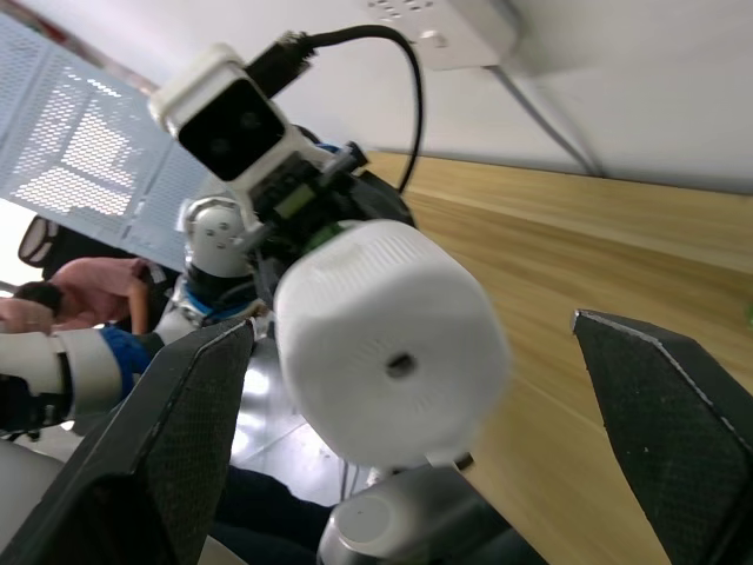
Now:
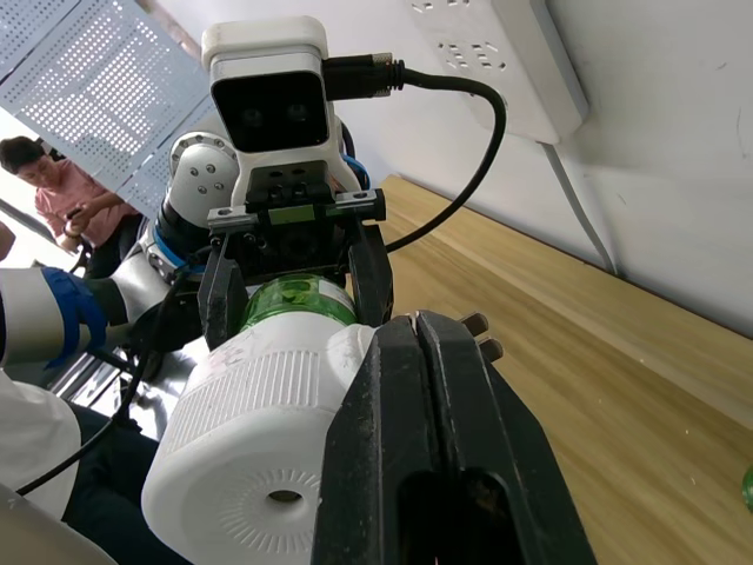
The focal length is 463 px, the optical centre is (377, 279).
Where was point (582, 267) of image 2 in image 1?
[564, 178]
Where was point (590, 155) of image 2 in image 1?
[536, 66]
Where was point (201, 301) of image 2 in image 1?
moved
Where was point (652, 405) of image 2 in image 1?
[655, 280]
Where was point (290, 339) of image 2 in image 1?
moved
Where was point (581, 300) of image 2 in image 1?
[570, 208]
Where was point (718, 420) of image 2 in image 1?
[716, 274]
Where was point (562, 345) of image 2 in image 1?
[563, 253]
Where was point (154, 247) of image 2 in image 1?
moved
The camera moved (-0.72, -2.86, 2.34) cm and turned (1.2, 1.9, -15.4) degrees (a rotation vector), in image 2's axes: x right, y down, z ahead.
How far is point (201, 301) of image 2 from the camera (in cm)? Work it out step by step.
Match in image 1: it moved, so can't triangulate
Depth ~ 18.0 cm
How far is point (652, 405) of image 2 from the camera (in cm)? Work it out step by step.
Match in image 1: (655, 280)
Lens distortion: small
Without the rotation = (655, 280) rotated by (-1.2, -1.9, 15.4) degrees = (624, 360)
Disparity in y = 360 - 405 = -45 px
Pixels from centre = 360 - 279 = 81 px
Depth = (focal length * move down - pixels from centre * move ahead) / disparity = (463 * (-2.86) - 81 * 2.34) / (-45) = (-1324.18 - 189.54) / (-45) = -1513.72 / (-45) = 33.6 cm
